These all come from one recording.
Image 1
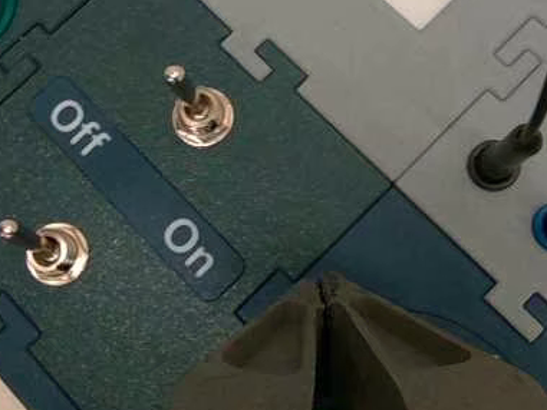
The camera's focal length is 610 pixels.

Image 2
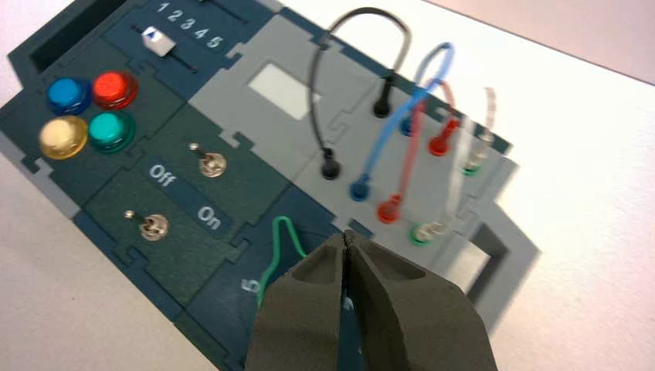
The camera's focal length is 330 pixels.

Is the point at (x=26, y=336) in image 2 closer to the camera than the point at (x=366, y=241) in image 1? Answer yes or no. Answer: No
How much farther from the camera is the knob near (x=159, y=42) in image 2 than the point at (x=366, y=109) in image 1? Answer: 7.2 centimeters
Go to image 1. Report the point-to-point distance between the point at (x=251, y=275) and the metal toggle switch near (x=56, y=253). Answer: 5.1 centimeters
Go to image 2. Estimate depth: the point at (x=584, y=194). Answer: 28.8 centimeters
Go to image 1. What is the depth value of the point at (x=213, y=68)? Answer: 17.0 centimeters
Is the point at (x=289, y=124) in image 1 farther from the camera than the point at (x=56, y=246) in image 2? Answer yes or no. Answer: No
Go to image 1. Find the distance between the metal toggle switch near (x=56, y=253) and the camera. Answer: 16.0 centimeters
